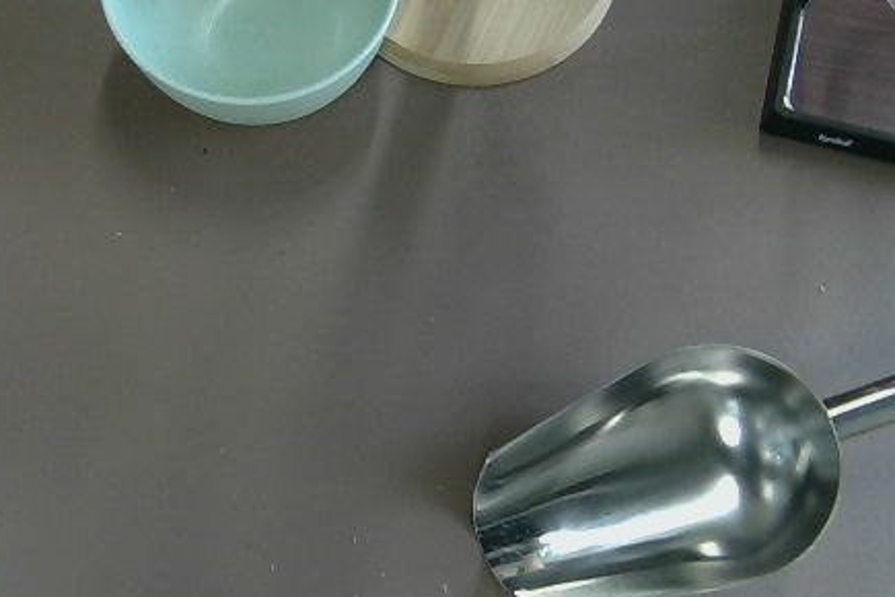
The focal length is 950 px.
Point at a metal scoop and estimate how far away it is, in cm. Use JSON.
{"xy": [686, 480], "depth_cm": 39.5}
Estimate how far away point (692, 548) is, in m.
0.39
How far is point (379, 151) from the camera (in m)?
0.46
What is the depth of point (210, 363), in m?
0.44
